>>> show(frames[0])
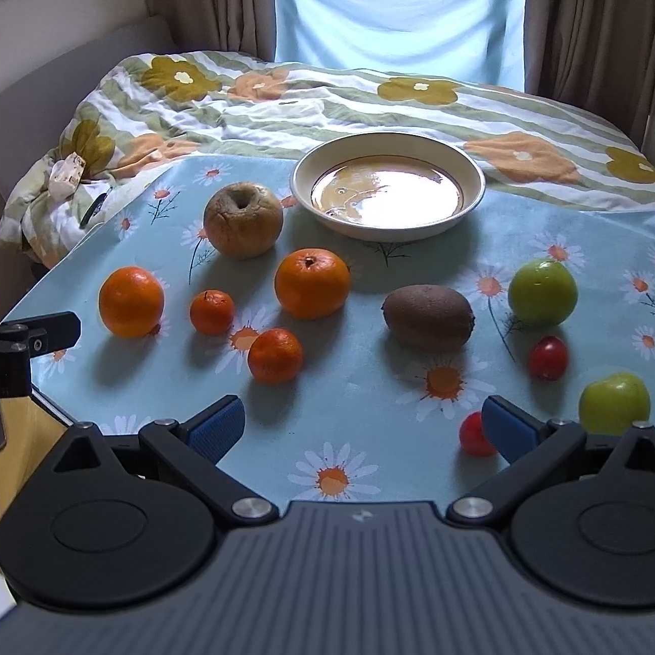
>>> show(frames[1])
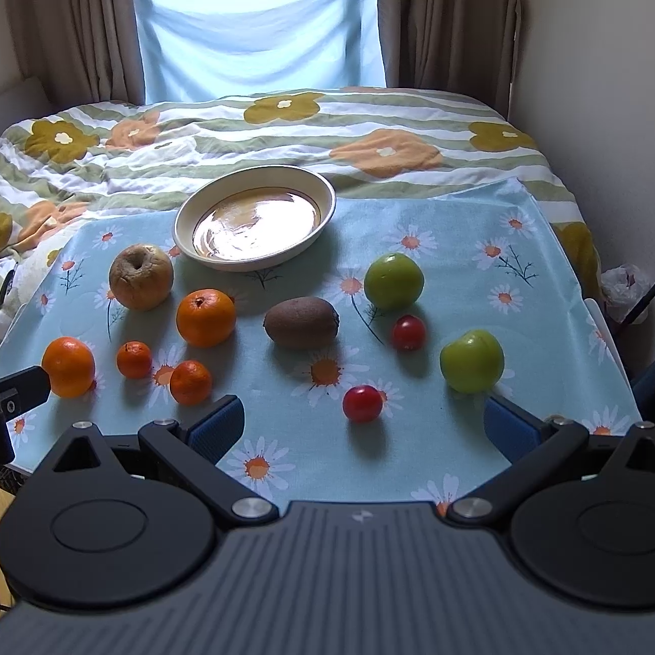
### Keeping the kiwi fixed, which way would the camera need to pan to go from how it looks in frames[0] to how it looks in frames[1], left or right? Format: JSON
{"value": "right"}

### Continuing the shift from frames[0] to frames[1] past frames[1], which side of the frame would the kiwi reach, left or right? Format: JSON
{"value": "left"}

